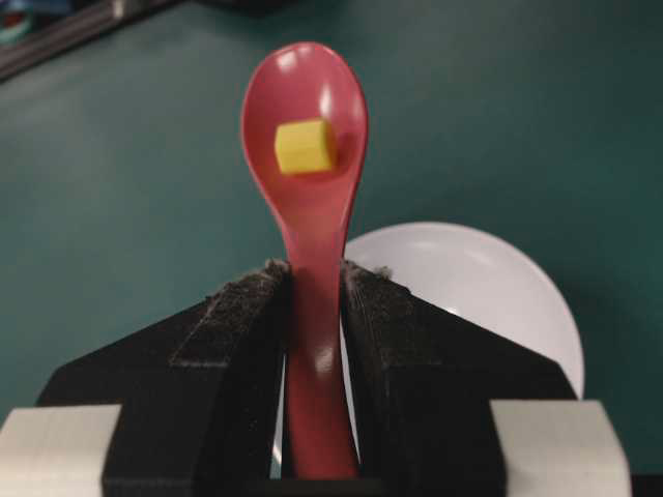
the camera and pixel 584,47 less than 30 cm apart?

Nope.

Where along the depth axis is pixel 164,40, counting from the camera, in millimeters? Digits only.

595

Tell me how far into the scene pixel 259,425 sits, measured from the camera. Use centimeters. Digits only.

11.4

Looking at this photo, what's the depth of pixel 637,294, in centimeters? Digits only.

36.8

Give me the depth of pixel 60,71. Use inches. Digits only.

24.4

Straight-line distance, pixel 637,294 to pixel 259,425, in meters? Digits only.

0.312

